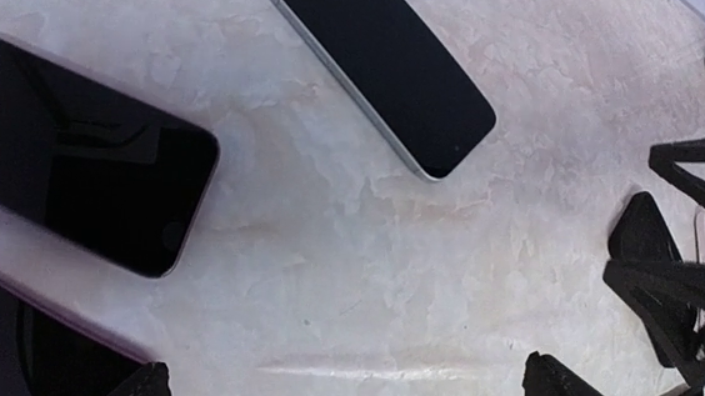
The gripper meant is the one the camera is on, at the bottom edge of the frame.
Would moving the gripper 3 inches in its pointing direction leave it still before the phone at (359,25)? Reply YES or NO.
YES

